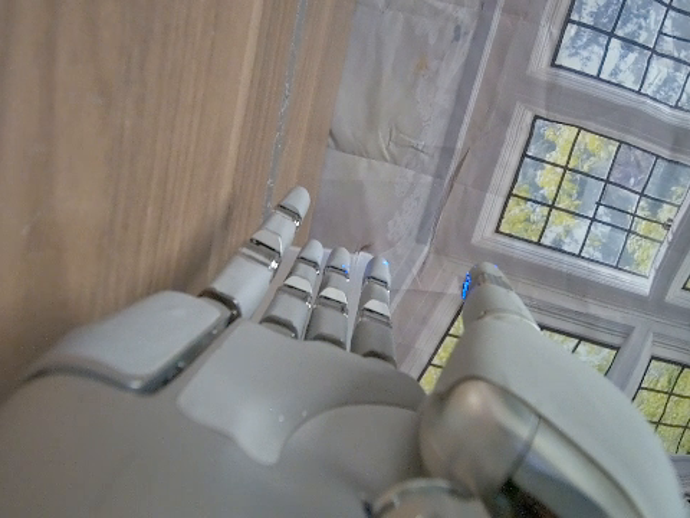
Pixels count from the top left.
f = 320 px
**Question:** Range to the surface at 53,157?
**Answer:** About 7.9 centimetres.

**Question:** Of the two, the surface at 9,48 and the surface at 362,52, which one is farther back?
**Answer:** Looks like the surface at 362,52.

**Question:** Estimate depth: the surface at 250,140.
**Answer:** Approximately 19.9 centimetres.

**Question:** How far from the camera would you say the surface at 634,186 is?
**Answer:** That's 48.5 centimetres.

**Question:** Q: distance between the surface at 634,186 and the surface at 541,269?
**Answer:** Approximately 17.5 centimetres.

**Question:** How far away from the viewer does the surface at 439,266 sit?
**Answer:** About 50.8 centimetres from the camera.

